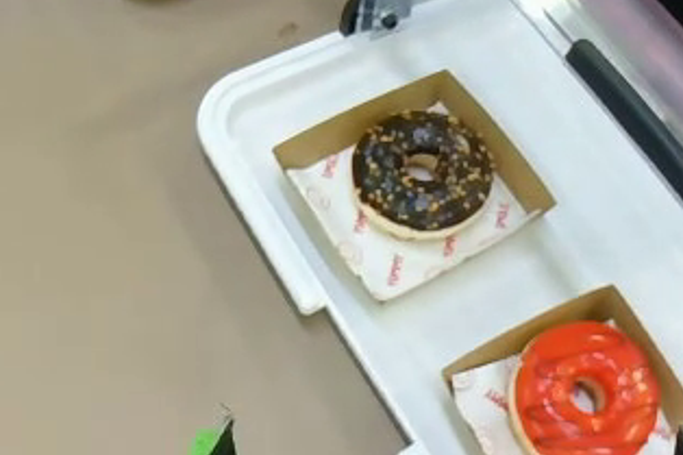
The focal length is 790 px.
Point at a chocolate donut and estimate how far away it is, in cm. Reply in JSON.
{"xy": [423, 166], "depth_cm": 51.0}
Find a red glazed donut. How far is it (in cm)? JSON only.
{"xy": [577, 358], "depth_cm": 45.7}
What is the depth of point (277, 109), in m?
0.535
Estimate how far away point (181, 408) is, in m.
0.444
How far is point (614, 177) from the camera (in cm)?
56.7
